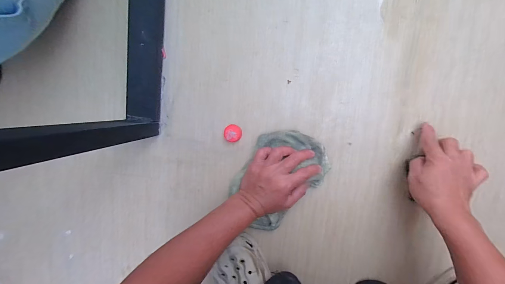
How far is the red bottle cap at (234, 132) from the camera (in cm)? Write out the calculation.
Edge pixels: (223, 133), (242, 133)
Real size ≈ 3.2 cm
Size in the image = 242 - 223 = 19 px
Focal length ≈ 250 px
Distance = focal length * real size / size in the image = 250 * 3.2 / 19 = 42.1 cm
